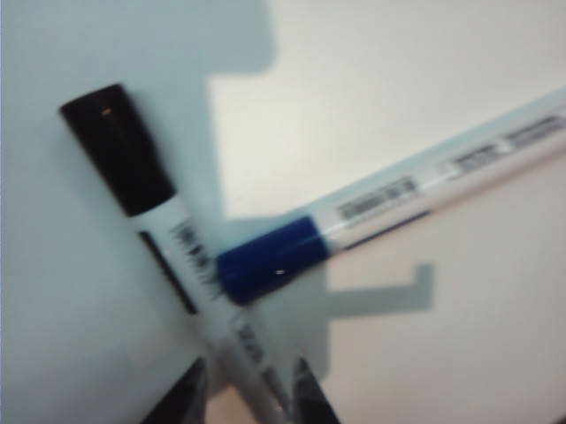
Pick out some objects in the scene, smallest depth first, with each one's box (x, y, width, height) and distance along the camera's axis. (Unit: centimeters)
1. black marker: [61, 85, 230, 339], 9.8 cm
2. blue marker: [217, 88, 349, 216], 11.7 cm

